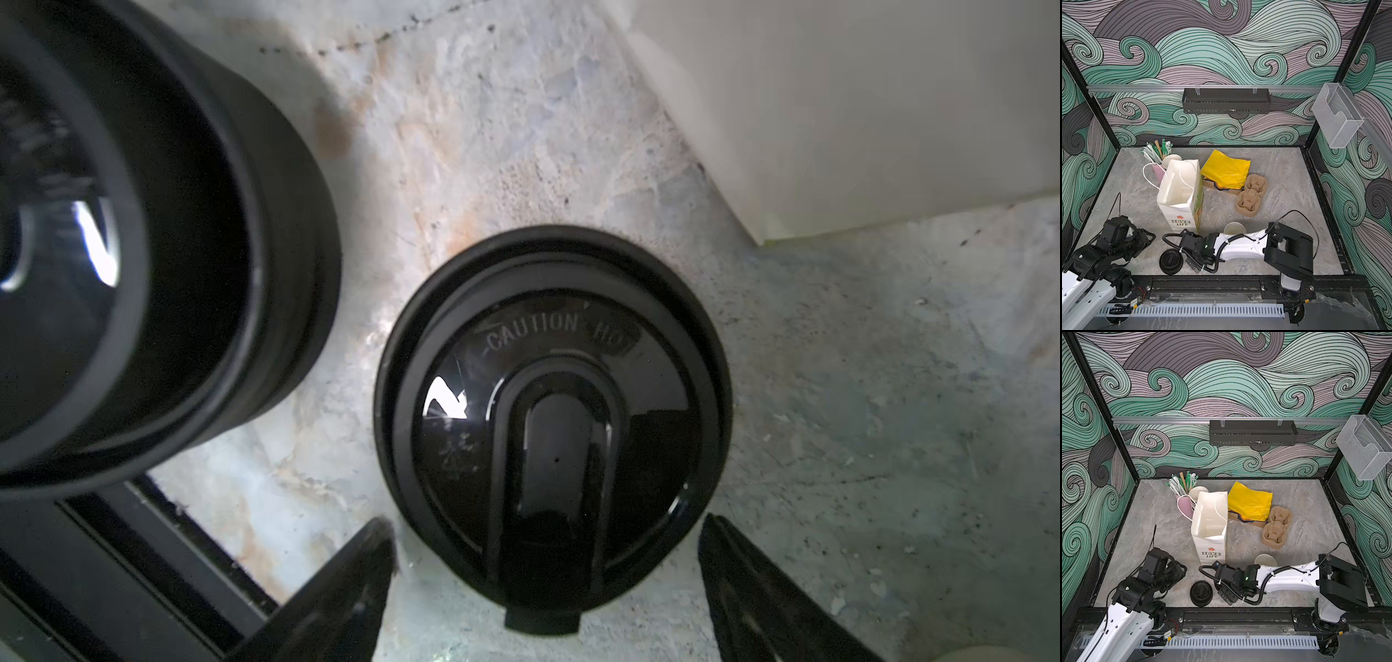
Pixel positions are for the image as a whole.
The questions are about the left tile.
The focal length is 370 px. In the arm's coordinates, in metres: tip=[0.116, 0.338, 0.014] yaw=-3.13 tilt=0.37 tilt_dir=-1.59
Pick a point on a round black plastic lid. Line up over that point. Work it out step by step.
Round black plastic lid: pixel (551, 424)
Spot straight below the gripper: (541, 539)
Gap right in the picture ~ 0.002 m
Gap up in the picture ~ 0.031 m
Picture right, in the arm's axes = (cos(yaw), sin(yaw)) = (cos(-3.13), sin(-3.13)) = (-1.000, -0.012)
Picture up, in the arm's axes = (-sin(yaw), cos(yaw)) = (0.012, -1.000)
Move = gap right * picture right + gap up * picture up = 0.002 * (-1.000, -0.012) + 0.031 * (0.012, -1.000) = (-0.002, -0.031) m
New position = tip + move = (0.116, 0.338) + (-0.002, -0.031) = (0.114, 0.307) m
Length of the move = sqrt((-0.002)**2 + (-0.031)**2) = 0.031 m
Lined up already (within 0.02 m)? 0.031 >= 0.02, so no
